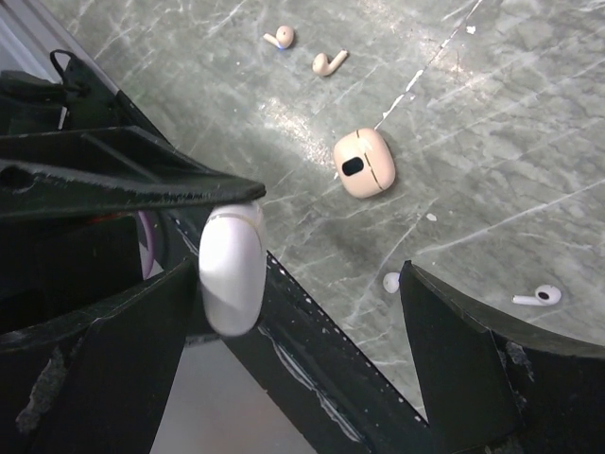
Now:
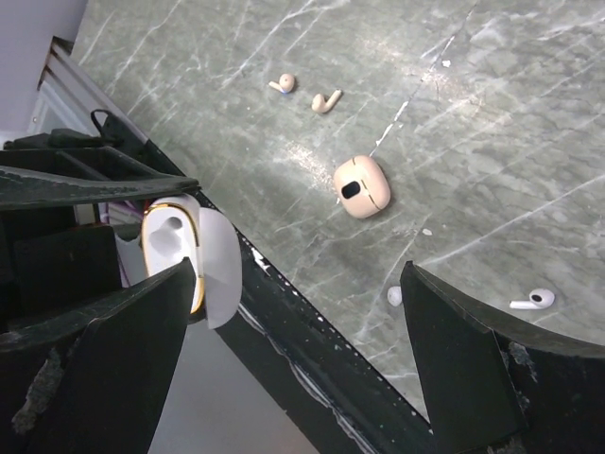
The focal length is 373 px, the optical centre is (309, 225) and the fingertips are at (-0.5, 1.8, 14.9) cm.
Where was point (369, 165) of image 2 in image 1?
[374, 139]
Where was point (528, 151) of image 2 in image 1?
[552, 138]
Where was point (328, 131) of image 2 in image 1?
[329, 97]
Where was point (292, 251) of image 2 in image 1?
[281, 227]
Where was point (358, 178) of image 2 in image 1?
[362, 153]
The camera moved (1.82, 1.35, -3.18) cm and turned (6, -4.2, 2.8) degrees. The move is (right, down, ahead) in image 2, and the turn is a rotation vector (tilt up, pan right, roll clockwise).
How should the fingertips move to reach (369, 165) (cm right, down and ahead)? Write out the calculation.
Same point in image 1: (374, 139)
Lens distortion: small
Corrected for the turn = (374, 139) rotated by (-6, 4.2, -2.8) degrees = (398, 175)
Disparity in x = 398 - 369 = 29 px
Pixels from centre = 398 - 309 = 89 px
Depth = (focal length * move right - pixels from centre * move ahead) / disparity = (373 * 1.82 - 89 * (-3.18)) / 29 = (678.86 - (-283.02)) / 29 = 961.88 / 29 = 33.2 cm
Right of the camera = (x - centre x) * depth / focal length = (369 - 309) * 33.2 / 373 = 5.3 cm
Down from the camera = (y - centre y) * depth / focal length = (165 - 225) * 33.2 / 373 = -5.3 cm
From the fingertips = (right, down, depth) - fingertips = (5.3, -5.3, 33.2) - (-0.5, 1.8, 14.9) = (5.8, -7.1, 18.3) cm
Between the fingers? no
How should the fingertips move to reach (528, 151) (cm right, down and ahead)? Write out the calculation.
Same point in image 1: (552, 138)
Lens distortion: small
Corrected for the turn = (552, 138) rotated by (-6, 4.2, -2.8) degrees = (583, 162)
Disparity in x = 583 - 528 = 55 px
Pixels from centre = 583 - 309 = 274 px
Depth = (focal length * move right - pixels from centre * move ahead) / disparity = (373 * 1.82 - 274 * (-3.18)) / 55 = (678.86 - (-871.32)) / 55 = 1550.18 / 55 = 28.2 cm
Right of the camera: about 16.8 cm
Down from the camera: about -5.6 cm
From the fingertips = (right, down, depth) - fingertips = (16.8, -5.6, 28.2) - (-0.5, 1.8, 14.9) = (17.3, -7.4, 13.3) cm
Between the fingers? no
